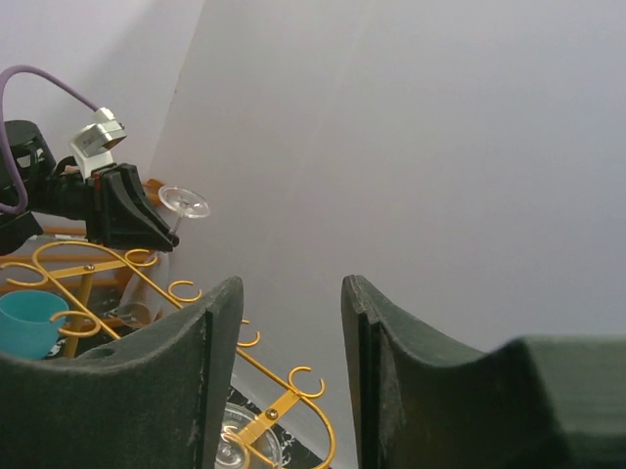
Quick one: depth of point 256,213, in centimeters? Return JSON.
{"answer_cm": 82.8}
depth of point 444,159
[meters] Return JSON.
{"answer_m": 0.662}
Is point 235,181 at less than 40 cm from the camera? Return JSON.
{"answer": false}
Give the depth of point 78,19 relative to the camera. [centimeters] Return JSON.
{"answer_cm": 68.3}
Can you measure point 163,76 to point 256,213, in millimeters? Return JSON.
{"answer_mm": 382}
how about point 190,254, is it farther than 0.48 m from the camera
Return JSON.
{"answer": true}
